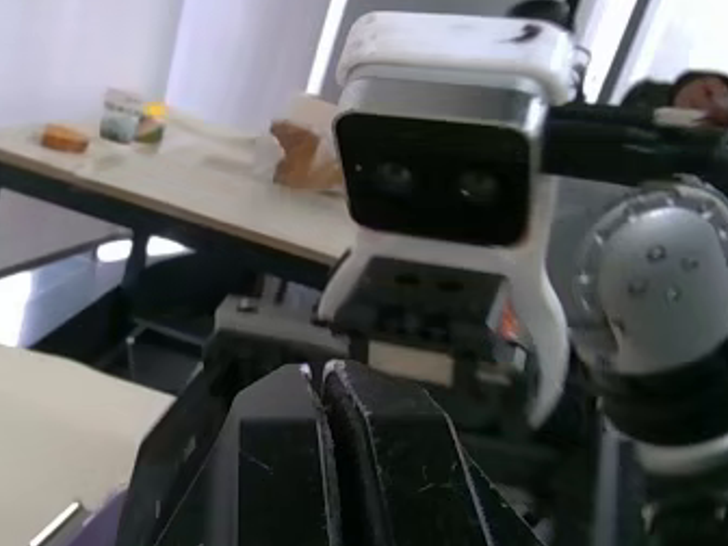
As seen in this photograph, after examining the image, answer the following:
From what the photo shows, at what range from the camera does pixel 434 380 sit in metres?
0.187

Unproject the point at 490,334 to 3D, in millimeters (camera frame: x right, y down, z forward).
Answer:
(27, 14, 191)

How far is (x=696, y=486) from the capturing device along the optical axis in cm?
31.4

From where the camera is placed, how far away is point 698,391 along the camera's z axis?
0.299 m

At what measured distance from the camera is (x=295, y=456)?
0.226ft

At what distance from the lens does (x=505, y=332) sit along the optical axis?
0.628 feet

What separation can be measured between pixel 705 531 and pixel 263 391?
284 mm

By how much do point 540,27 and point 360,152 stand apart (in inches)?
1.66

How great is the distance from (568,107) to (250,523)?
0.131 m

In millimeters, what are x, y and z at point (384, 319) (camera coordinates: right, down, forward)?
(4, 11, 194)

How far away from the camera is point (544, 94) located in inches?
6.60

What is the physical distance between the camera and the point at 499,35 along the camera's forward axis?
0.566 ft

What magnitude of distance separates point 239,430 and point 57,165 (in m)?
1.186

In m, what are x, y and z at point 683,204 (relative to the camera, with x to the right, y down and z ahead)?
(0.097, -0.020, 0.280)

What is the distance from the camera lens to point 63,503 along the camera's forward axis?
466mm

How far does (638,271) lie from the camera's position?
0.280m
